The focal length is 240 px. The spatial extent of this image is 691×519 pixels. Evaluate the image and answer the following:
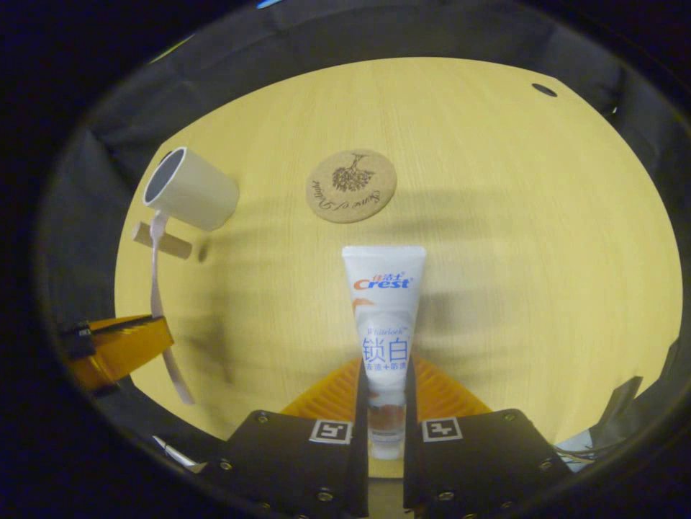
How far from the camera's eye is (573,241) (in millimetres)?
142

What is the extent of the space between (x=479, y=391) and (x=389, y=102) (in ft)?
1.29

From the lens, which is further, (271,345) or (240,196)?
(240,196)

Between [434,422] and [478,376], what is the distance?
0.13 metres

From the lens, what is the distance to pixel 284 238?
231 millimetres

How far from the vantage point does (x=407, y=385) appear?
0.11m

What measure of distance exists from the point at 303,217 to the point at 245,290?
4.21 inches

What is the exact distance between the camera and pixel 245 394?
8.15 inches

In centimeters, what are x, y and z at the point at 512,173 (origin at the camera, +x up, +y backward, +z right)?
(10.5, -17.7, 16.6)

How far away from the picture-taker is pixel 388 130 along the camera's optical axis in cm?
23.2

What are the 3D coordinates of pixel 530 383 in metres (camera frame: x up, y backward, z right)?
(-0.129, -0.128, 0.159)

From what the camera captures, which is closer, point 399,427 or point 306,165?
point 399,427

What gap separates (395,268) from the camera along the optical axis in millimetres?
111

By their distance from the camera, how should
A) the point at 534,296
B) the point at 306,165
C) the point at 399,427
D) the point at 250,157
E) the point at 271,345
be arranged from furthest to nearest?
the point at 250,157
the point at 306,165
the point at 271,345
the point at 534,296
the point at 399,427

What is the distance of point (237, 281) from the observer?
9.34 inches

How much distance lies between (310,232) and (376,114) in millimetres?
197

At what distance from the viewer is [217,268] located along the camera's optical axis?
0.25m

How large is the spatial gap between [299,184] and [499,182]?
0.21 meters

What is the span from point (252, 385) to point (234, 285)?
0.13 m

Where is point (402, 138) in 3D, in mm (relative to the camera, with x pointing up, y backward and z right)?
(156, -223, 57)

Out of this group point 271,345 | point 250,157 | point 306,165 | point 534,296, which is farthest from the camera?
point 250,157

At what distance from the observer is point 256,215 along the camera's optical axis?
25.0 centimetres
